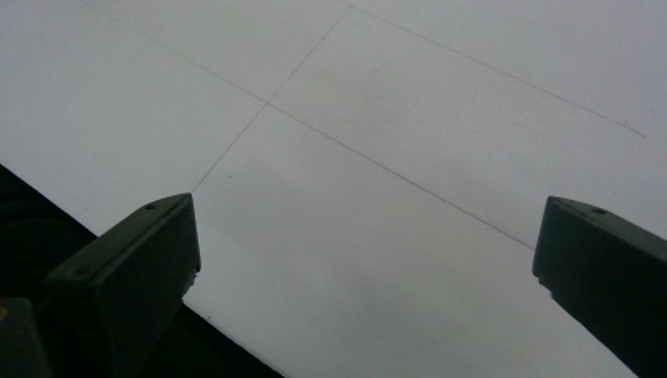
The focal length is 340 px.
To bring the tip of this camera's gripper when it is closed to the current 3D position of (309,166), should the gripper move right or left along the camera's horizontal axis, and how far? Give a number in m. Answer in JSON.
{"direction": "left", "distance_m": 0.022}

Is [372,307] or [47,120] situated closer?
[372,307]

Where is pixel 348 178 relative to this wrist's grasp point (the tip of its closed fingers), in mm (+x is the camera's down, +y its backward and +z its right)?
(-12, -69, -1)

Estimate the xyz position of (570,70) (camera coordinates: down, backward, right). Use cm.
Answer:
(-7.2, -20.5, 14.4)

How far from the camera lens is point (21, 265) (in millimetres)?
168

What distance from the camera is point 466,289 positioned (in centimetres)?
15.9

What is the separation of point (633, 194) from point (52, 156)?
1.023 ft

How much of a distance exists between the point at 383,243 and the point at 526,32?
168 mm

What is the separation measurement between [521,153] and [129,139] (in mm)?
218

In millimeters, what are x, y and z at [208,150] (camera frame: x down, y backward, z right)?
(-21, -189, -69)

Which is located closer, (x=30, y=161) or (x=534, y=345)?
(x=534, y=345)

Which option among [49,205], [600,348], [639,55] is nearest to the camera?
[600,348]

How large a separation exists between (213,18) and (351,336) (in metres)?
0.213

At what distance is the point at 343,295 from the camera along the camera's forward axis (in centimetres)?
15.9

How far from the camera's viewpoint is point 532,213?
17.2 centimetres

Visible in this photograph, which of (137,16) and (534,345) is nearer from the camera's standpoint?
(534,345)

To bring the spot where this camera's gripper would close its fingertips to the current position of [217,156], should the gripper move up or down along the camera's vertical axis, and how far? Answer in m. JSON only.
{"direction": "up", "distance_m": 0.024}

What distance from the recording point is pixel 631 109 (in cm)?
19.4

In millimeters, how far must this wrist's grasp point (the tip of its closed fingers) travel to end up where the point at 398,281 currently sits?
65

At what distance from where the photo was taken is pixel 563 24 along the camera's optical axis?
0.719ft

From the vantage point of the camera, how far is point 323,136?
191mm

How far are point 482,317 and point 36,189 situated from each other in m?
0.235

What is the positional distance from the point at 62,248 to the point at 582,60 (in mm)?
311

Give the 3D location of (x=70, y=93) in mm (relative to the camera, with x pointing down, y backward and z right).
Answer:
(-57, -205, -159)

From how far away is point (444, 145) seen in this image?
18.8 cm

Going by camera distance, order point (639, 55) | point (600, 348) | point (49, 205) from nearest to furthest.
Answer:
point (600, 348) → point (49, 205) → point (639, 55)

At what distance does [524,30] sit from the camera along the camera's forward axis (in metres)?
0.218
